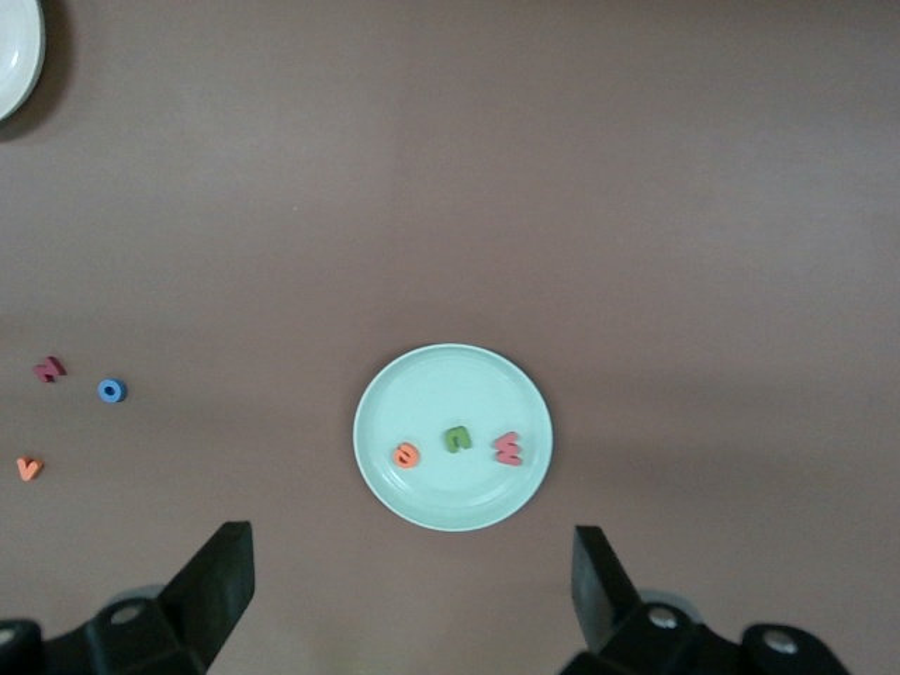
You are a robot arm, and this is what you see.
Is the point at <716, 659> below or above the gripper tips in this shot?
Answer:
Below
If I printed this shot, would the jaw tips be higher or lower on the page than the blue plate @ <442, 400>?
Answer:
Lower
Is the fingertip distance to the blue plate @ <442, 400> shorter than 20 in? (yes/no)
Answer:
Yes
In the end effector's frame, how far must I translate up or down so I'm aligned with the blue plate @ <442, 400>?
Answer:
1.9 in down
